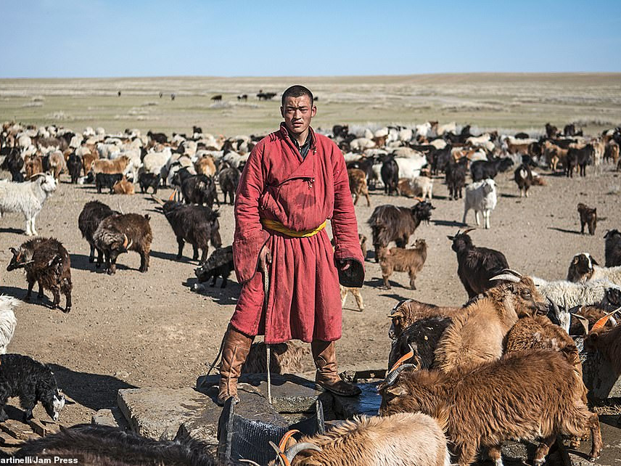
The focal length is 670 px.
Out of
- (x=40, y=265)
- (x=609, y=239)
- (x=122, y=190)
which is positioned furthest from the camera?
(x=122, y=190)

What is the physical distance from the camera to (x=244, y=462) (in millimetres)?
3587

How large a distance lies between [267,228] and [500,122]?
49.0 m

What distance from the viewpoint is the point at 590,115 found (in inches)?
2214

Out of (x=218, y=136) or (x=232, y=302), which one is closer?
(x=232, y=302)

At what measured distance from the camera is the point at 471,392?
3.99 meters

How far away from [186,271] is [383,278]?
11.4 ft

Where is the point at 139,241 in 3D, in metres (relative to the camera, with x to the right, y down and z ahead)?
(-2.95, 0.14, 11.42)

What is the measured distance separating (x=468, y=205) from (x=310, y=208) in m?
12.3

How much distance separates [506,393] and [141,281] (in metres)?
8.11

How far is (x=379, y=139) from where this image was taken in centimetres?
3136

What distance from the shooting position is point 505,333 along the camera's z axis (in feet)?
15.8

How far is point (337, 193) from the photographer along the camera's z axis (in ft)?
16.0

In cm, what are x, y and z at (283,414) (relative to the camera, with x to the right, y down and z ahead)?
(-20, 134, 491)

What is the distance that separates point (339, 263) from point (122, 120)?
4701 cm

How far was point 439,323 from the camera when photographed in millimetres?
5391

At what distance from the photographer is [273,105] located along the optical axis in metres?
67.2

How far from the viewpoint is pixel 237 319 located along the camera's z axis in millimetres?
4720

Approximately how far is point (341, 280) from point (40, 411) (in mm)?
3186

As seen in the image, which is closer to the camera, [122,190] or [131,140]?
[122,190]

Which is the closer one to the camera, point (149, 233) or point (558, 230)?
point (149, 233)

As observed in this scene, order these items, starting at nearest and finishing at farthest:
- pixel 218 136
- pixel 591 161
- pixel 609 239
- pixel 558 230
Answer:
pixel 609 239 → pixel 558 230 → pixel 591 161 → pixel 218 136

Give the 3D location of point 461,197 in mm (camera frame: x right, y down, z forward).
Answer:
(4628, -1100, 20465)
